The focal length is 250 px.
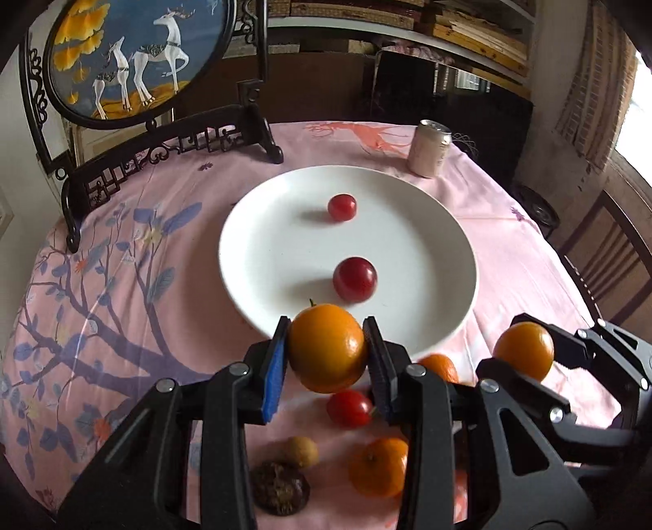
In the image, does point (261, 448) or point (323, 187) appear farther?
point (323, 187)

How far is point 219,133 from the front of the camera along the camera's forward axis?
36.1 centimetres

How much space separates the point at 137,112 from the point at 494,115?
5.962 feet

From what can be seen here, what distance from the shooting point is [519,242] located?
0.30 meters

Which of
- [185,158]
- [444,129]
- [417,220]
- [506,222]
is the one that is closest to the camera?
[417,220]

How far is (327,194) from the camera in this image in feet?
1.01

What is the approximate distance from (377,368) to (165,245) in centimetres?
26.5

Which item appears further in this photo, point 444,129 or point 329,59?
point 329,59

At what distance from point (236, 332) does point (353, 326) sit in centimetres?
13.1

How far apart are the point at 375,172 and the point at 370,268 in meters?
0.17

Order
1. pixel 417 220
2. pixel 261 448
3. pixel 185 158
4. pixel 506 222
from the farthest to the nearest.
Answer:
1. pixel 185 158
2. pixel 506 222
3. pixel 417 220
4. pixel 261 448

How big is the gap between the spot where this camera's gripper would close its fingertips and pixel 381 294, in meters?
0.11

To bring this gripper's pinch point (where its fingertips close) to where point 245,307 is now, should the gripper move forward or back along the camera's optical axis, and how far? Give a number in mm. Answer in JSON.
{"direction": "forward", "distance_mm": 47}

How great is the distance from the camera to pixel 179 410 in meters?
0.06

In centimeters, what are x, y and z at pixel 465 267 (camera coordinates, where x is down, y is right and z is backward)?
(0.9, 14.2, -22.8)

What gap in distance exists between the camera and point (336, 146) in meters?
0.43

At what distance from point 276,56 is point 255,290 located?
3.307ft

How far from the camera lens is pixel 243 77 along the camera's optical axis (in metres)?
0.79

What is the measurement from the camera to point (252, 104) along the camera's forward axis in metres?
0.35

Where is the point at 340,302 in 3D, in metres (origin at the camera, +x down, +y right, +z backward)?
(0.039, 0.013, -0.219)

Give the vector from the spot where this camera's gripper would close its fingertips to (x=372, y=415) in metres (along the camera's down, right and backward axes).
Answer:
(0.075, 0.033, -0.018)

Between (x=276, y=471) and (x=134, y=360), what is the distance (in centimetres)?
15.6

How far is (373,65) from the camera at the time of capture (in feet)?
2.68

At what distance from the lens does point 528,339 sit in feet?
0.28

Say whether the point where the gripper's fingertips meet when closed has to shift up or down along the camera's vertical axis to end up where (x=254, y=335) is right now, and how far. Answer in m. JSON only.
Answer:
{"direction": "down", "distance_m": 0.029}

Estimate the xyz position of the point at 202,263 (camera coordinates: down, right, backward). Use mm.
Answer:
(5, -126, -234)

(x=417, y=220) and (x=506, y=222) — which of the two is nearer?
(x=417, y=220)
